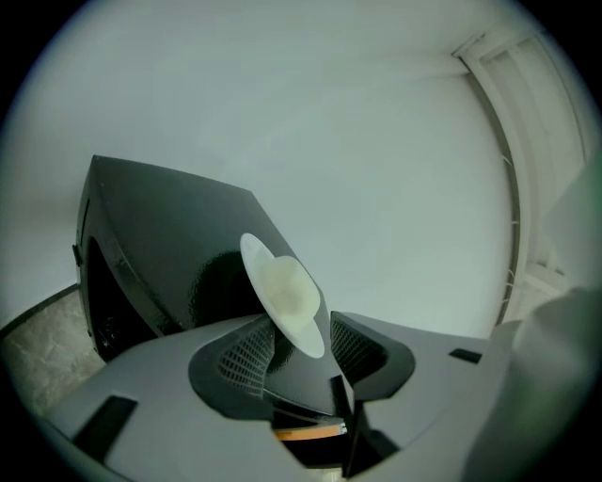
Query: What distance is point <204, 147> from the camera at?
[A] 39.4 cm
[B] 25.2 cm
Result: A
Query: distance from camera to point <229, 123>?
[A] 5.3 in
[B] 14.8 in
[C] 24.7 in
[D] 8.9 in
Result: B
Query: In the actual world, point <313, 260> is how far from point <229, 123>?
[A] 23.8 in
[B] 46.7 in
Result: A
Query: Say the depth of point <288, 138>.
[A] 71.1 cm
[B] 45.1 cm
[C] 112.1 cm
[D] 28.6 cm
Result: B
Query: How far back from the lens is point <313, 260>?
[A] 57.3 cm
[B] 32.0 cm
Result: A
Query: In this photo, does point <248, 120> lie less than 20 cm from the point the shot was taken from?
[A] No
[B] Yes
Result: A
